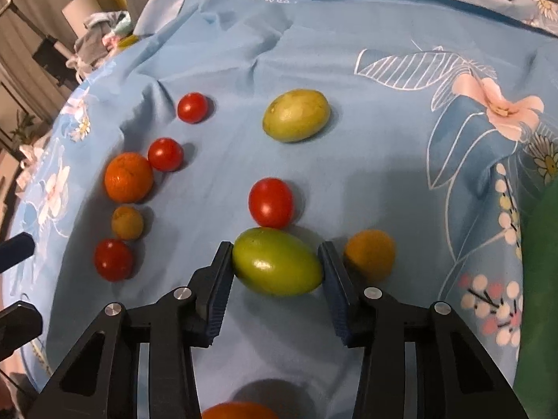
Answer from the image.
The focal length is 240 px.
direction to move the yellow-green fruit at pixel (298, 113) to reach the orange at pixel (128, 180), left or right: left
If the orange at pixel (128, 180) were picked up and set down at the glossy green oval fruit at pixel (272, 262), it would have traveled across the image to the right.
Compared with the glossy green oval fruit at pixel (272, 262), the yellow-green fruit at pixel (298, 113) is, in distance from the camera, farther.
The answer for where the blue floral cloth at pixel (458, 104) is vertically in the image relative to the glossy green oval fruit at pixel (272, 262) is up.
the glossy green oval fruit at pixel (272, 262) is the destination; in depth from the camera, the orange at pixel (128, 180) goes closer
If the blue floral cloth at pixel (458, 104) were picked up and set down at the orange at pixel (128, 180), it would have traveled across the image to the left.
